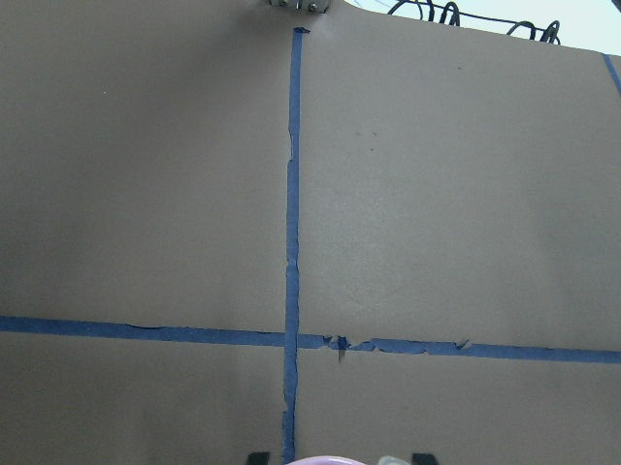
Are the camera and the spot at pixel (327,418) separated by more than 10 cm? Yes
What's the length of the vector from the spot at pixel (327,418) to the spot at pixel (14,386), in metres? Straight line: 0.195 m.
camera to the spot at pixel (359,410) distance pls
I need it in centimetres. Depth: 30.4 cm.
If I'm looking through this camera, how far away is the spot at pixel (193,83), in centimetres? 42.4 cm.
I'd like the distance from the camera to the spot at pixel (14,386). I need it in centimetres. Depth: 27.3 cm.
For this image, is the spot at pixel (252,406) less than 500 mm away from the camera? Yes
